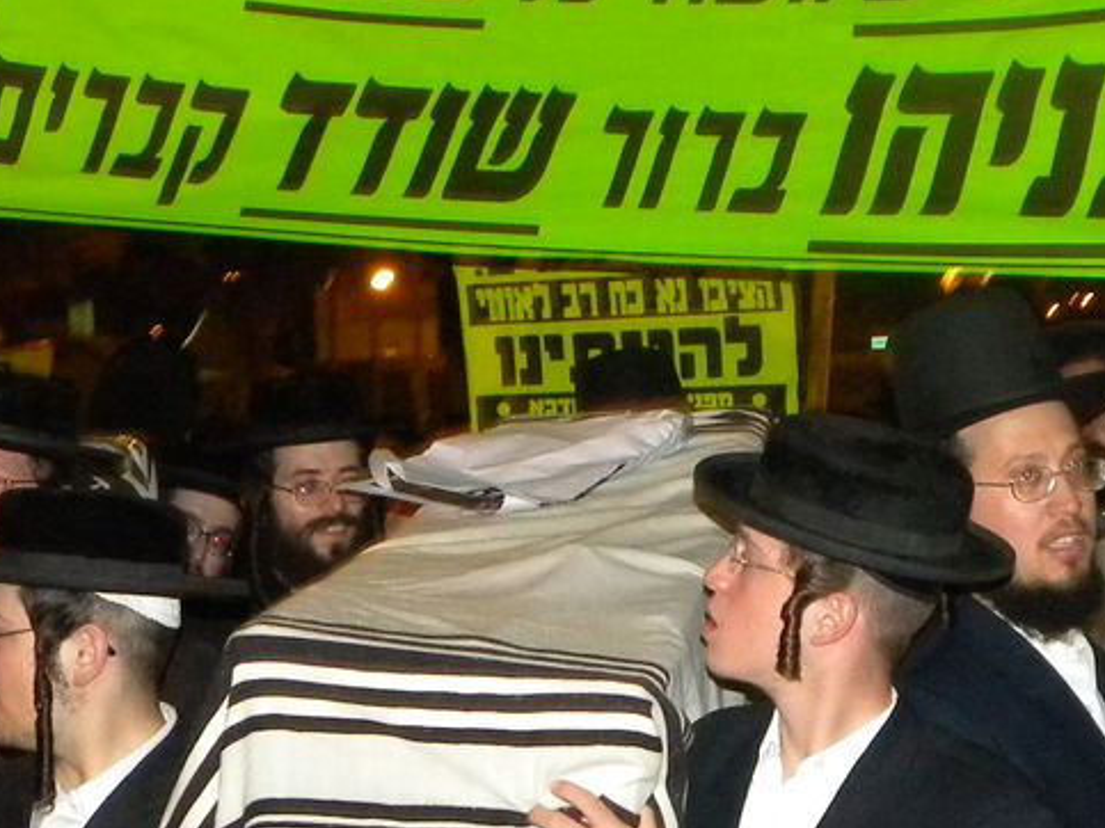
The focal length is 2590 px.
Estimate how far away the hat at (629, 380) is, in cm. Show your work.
Opposite edges: (573, 384), (679, 375)
True span ~ 20.5 cm
Span in pixels = sqrt((679 - 573)**2 + (384 - 375)**2) = 106 px
Distance = focal length * true span / span in pixels = 2590 * 20.5 / 106 = 500.9 cm
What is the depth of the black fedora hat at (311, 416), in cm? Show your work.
Opposite edges: (244, 430), (375, 420)
True span ~ 20.5 cm
Span in pixels = sqrt((375 - 244)**2 + (430 - 420)**2) = 131 px
Distance = focal length * true span / span in pixels = 2590 * 20.5 / 131 = 405.3 cm
